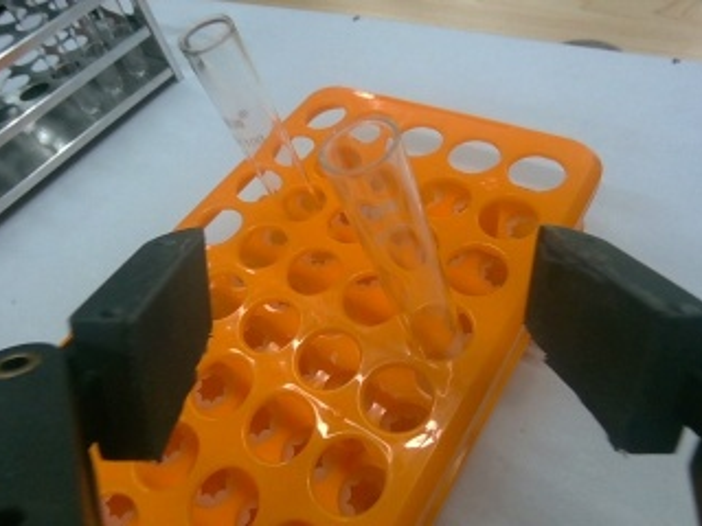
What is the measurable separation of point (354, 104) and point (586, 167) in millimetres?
95

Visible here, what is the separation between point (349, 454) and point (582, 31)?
322mm

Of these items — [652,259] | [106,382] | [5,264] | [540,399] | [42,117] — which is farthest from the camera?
[42,117]

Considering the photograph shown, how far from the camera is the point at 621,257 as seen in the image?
85mm

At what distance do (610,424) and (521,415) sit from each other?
9.0 centimetres

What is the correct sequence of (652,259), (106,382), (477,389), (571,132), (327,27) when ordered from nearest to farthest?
(106,382) → (477,389) → (652,259) → (571,132) → (327,27)

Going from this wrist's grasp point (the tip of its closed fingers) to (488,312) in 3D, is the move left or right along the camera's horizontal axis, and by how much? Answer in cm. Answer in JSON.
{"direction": "right", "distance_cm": 3.3}

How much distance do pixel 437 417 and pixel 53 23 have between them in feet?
0.96

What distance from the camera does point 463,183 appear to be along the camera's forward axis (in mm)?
163

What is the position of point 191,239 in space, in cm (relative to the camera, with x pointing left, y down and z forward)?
(3.1, -0.5, 9.2)

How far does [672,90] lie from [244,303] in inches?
9.22

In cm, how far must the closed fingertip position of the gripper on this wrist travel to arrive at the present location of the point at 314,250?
5.0

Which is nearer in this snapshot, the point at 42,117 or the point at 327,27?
the point at 42,117

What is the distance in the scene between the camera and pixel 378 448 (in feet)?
0.38

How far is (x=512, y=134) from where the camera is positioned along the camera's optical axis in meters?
0.17

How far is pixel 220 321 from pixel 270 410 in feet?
0.11

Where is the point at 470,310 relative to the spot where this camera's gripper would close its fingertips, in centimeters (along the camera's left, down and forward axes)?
(-2.8, 0.7, 2.1)

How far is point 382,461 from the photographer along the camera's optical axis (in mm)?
115

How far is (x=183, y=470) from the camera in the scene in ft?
0.41

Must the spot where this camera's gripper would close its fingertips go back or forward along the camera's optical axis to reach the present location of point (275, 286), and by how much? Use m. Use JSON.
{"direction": "forward", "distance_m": 0.039}

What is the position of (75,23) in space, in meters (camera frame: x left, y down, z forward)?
(0.164, -0.143, 0.276)

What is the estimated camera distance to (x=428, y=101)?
27.0 cm

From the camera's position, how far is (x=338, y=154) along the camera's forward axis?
0.09 m

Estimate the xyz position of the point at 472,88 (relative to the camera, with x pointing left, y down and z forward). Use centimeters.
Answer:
(-6.8, -9.8, 27.0)

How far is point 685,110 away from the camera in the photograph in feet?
0.76

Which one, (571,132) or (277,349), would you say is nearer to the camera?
(277,349)
